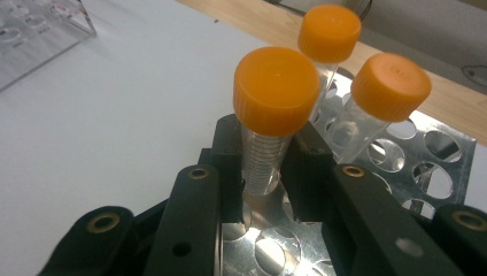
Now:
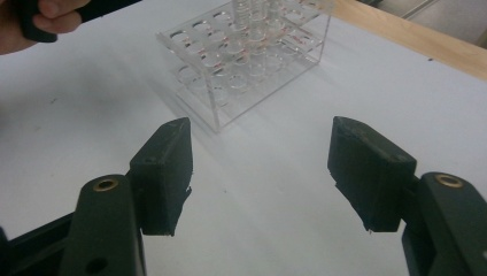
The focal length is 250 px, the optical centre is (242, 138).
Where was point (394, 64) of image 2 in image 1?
[179, 28]
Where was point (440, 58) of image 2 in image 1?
[238, 18]
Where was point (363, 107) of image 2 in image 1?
[132, 78]
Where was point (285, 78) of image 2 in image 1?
[48, 55]
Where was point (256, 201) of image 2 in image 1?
out of view
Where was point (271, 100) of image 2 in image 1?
[25, 82]
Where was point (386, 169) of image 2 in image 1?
on the gripper
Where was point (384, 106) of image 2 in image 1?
[155, 74]
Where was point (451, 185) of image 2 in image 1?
on the gripper
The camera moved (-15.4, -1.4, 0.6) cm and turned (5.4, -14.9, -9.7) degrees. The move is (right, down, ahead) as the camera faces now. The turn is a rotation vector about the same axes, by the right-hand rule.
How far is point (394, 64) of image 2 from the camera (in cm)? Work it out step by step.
Same point in image 1: (179, 28)
Lens distortion: small
With the camera's turn undone = (179, 28) rotated by (-5.4, 14.9, 9.7) degrees = (262, 54)
Disparity in x = 262 - 394 = -132 px
Pixels from centre = 262 - 242 = 20 px
Depth = (focal length * move right - pixels from centre * move ahead) / disparity = (250 * (-15.4) - 20 * 0.6) / (-132) = (-3850 - 12) / (-132) = -3862 / (-132) = 29.3 cm
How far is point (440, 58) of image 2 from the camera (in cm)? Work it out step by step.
Same point in image 1: (238, 18)
Lens distortion: small
With the camera's turn undone = (238, 18) rotated by (-5.4, 14.9, 9.7) degrees = (321, 48)
Disparity in x = 321 - 440 = -119 px
Pixels from centre = 321 - 242 = 79 px
Depth = (focal length * move right - pixels from centre * move ahead) / disparity = (250 * (-15.4) - 79 * 0.6) / (-119) = (-3850 - 47.4) / (-119) = -3897.4 / (-119) = 32.8 cm
